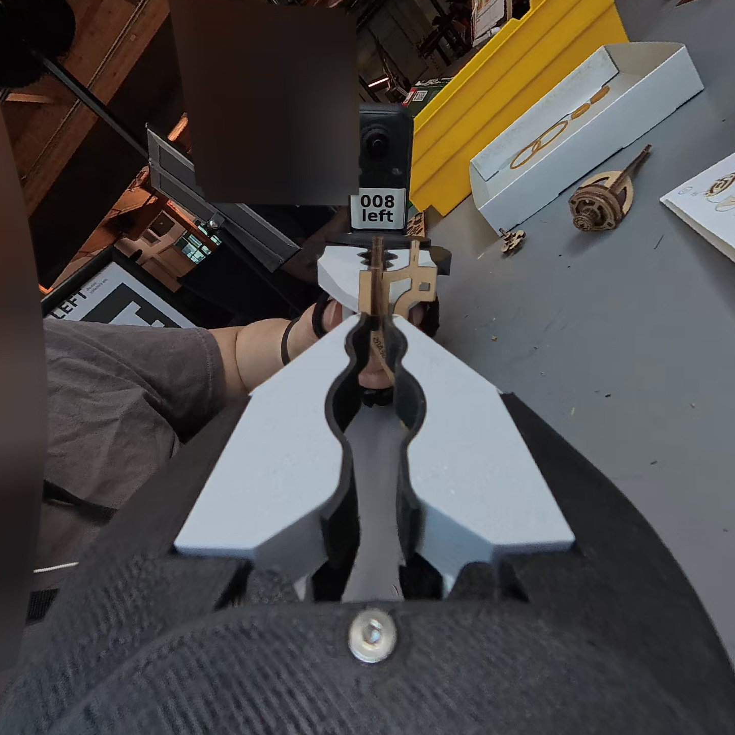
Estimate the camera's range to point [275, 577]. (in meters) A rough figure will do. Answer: 0.06 m.
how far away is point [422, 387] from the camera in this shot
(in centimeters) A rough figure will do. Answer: Estimated at 10 cm.
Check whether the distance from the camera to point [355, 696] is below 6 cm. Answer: yes
